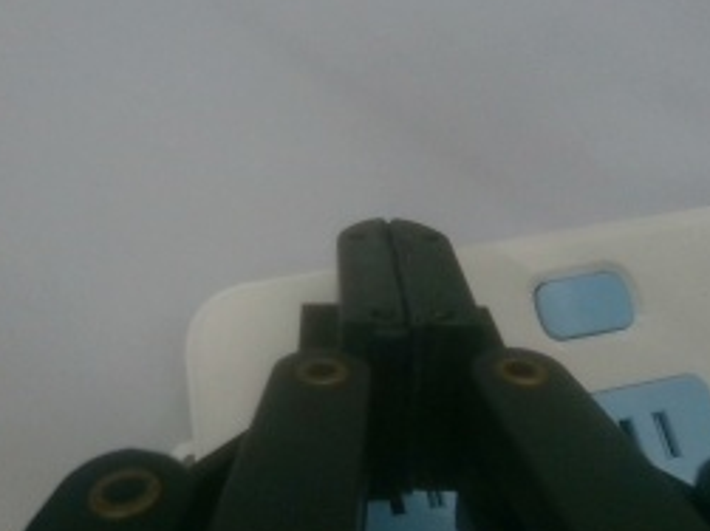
(1) Between saying the blue switch is on the photo's right and saying it is on the photo's left, which is accurate, the first or the second?
Solution: the first
(2) If I pad the canvas so the blue switch ends up centred, which side needs the extra padding, left or right?
Solution: right
